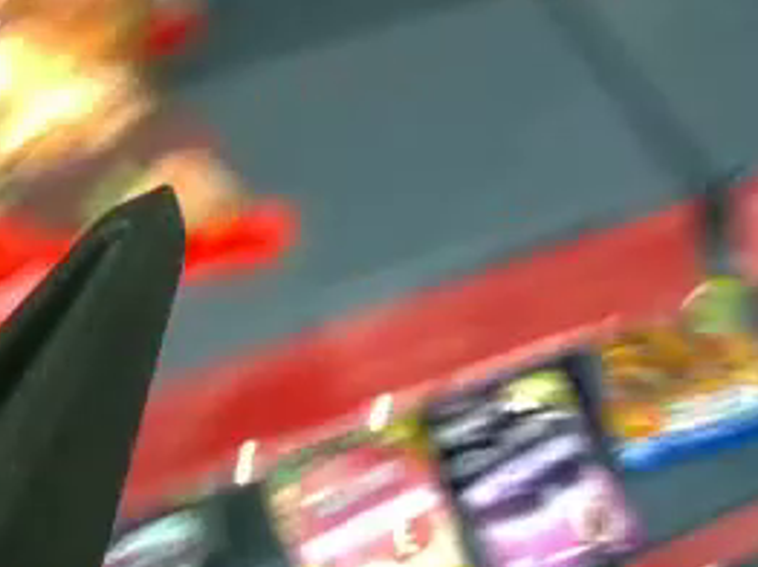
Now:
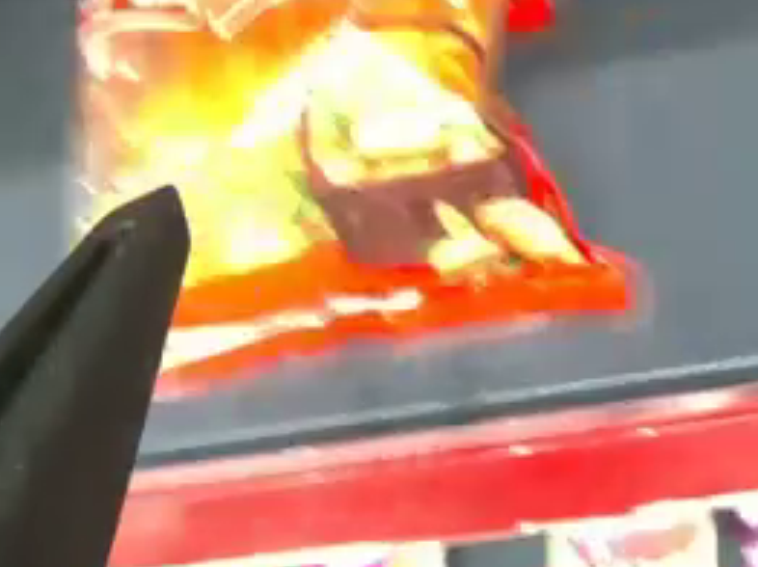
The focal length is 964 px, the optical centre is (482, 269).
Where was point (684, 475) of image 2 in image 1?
[362, 388]
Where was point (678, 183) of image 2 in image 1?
[321, 151]
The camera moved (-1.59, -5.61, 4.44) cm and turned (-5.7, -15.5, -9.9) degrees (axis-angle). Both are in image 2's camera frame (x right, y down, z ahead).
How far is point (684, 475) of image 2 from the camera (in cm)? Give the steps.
In image 1: (362, 388)
Lens distortion: small
Corrected for the turn = (362, 388) rotated by (5.7, 15.5, 9.9) degrees = (613, 292)
Disparity in y = 292 - 475 = -183 px
Pixels from centre = 292 - 269 = 23 px
Depth = (focal length * move down - pixels from centre * move ahead) / disparity = (964 * (-5.61) - 23 * 4.44) / (-183) = (-5408.04 - 102.12) / (-183) = -5510.16 / (-183) = 30.1 cm
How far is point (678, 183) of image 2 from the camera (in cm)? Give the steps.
In image 1: (321, 151)
Lens distortion: small
Corrected for the turn = (321, 151) rotated by (5.7, 15.5, 9.9) degrees = (613, 49)
Disparity in y = 49 - 183 = -134 px
Pixels from centre = 49 - 269 = -220 px
Depth = (focal length * move down - pixels from centre * move ahead) / disparity = (964 * (-5.61) - (-220) * 4.44) / (-134) = (-5408.04 - (-976.8)) / (-134) = -4431.24 / (-134) = 33.1 cm
